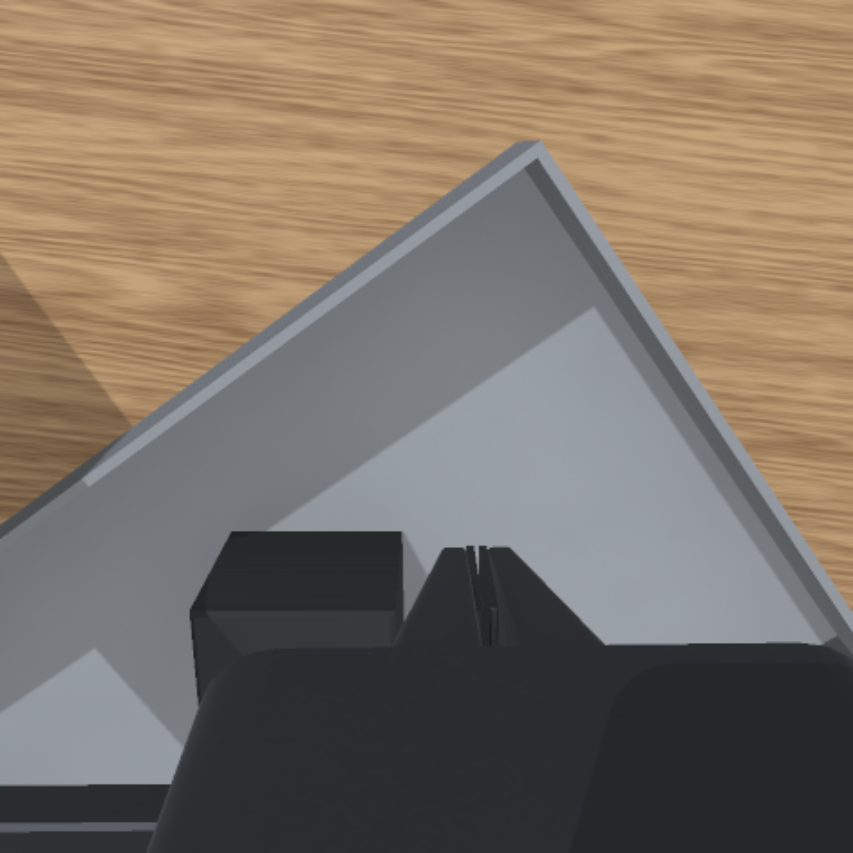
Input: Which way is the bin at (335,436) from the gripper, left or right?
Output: Left
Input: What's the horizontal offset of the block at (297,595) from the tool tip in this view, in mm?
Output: 40 mm left
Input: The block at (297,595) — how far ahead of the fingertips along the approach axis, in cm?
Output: 8.1 cm
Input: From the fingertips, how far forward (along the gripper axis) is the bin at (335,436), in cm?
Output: 12.4 cm
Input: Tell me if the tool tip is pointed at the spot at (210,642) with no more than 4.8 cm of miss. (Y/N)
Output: N
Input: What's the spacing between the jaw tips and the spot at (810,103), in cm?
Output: 17.4 cm
